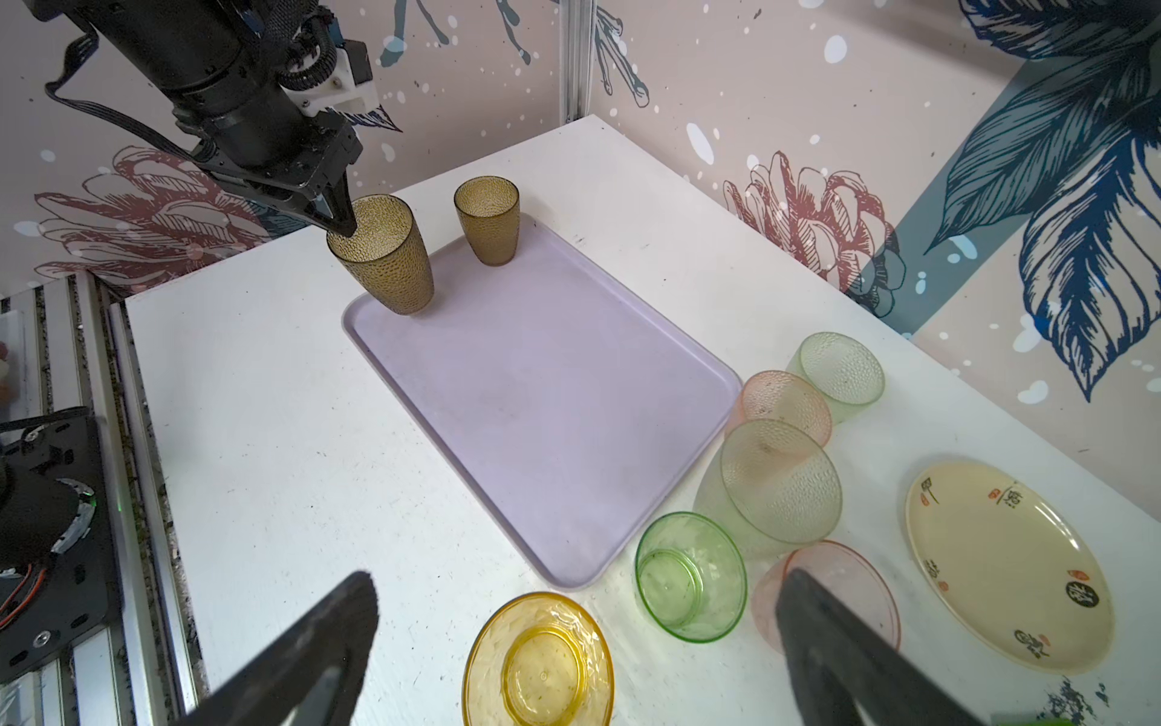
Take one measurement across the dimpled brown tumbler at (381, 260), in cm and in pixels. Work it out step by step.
Actual span ≈ 7.1 cm
Edges: (360, 282), (417, 226)
Apparent span = sqrt((417 - 360)^2 + (282 - 226)^2) = 80 px
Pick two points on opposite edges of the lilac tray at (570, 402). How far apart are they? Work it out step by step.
Actual span ≈ 27.2 cm
Edges: (453, 465), (612, 278)
Apparent span = sqrt((612 - 453)^2 + (465 - 278)^2) = 245 px
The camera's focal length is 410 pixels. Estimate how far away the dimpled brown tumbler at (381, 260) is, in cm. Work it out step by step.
Depth = focal length * actual span / apparent span = 410 * 7.1 / 80 = 36.4 cm
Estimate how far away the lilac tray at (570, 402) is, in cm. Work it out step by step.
Depth = focal length * actual span / apparent span = 410 * 27.2 / 245 = 45.5 cm
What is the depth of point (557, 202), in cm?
59.2
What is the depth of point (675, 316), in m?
0.487
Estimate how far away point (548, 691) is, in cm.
29.6
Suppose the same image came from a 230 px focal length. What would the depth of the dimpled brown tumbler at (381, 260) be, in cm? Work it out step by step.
Depth = focal length * actual span / apparent span = 230 * 7.1 / 80 = 20.4 cm
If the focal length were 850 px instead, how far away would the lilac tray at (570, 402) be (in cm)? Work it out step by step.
Depth = focal length * actual span / apparent span = 850 * 27.2 / 245 = 94.4 cm
